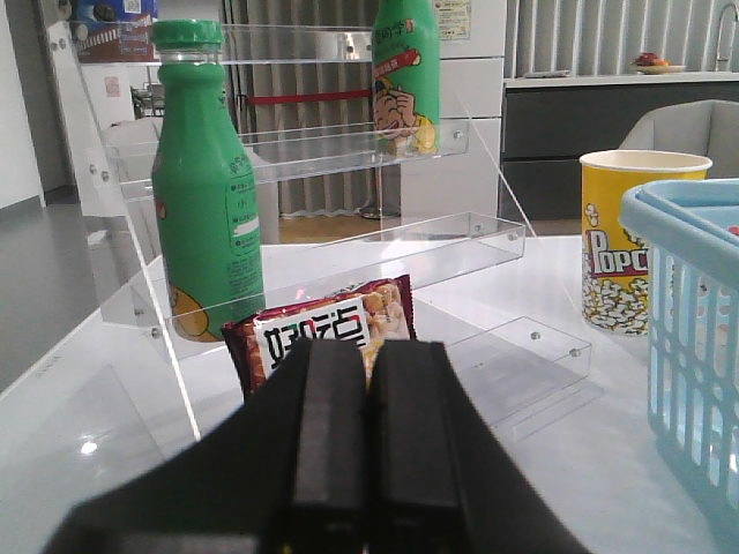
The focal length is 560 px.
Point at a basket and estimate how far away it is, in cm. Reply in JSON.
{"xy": [684, 218], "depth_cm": 32.6}
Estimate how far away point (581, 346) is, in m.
0.572
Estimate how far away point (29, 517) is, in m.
0.373
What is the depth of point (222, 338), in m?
0.383
